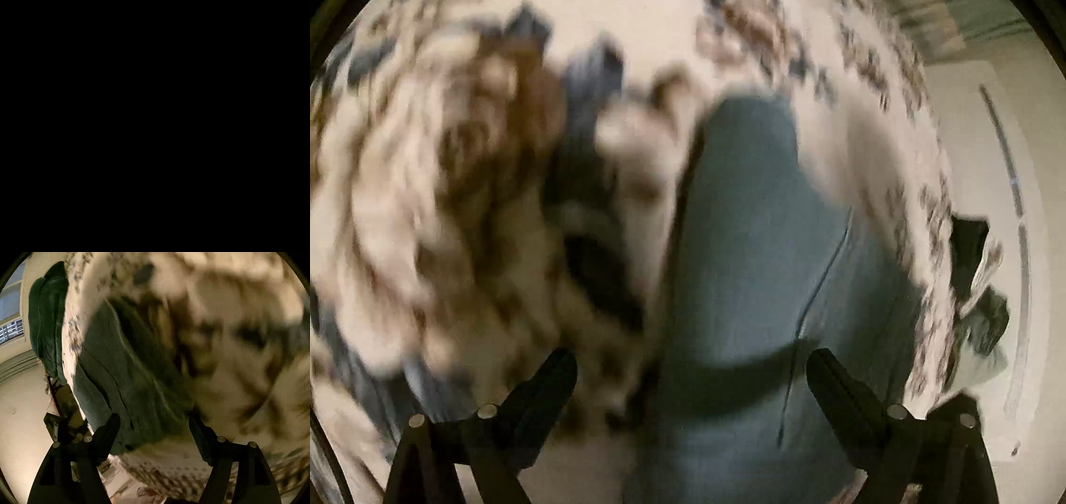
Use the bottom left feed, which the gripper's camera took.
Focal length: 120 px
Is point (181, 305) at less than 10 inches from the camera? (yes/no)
Yes
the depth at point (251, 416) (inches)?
Roughly 4.0 inches
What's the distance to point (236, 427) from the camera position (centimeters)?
Roughly 11.9 centimeters
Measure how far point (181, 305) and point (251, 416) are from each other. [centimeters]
Roughly 15.0 centimeters
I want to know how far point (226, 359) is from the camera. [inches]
Roughly 4.1 inches
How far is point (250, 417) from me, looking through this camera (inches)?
Roughly 4.0 inches
